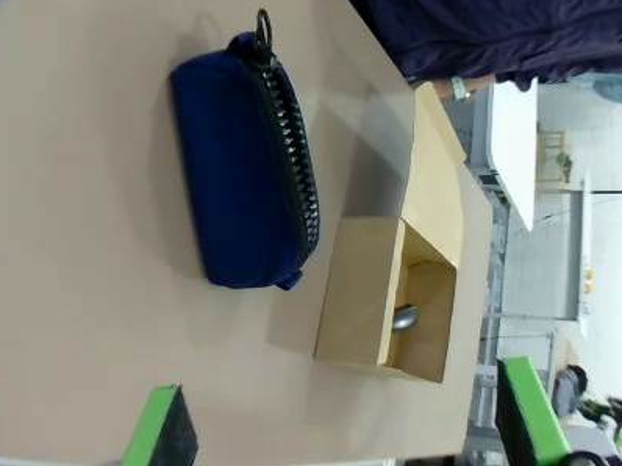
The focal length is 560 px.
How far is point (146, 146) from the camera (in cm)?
44.3
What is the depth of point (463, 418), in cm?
119.3
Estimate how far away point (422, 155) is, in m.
0.737
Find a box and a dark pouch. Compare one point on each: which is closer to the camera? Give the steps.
Box: pixel (389, 263), depth ~ 66.2 cm
Dark pouch: pixel (250, 180), depth ~ 46.3 cm
Compare the depths: 46.3 < 66.2
Answer: dark pouch
